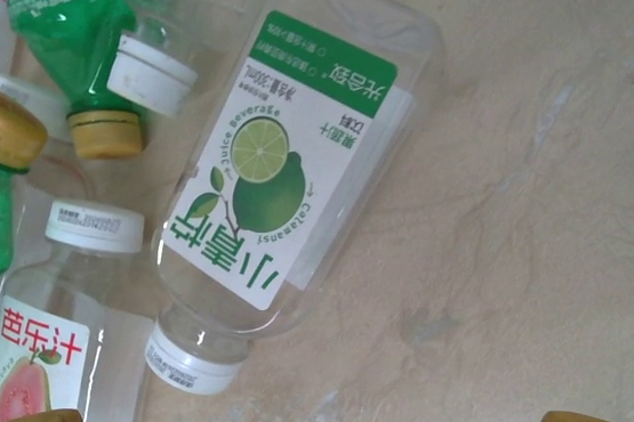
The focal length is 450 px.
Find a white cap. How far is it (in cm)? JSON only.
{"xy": [151, 79], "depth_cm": 17.1}
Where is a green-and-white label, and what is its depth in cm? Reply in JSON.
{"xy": [305, 99], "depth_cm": 15.0}
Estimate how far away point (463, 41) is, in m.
0.171
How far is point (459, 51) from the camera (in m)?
0.172
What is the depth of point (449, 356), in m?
0.179
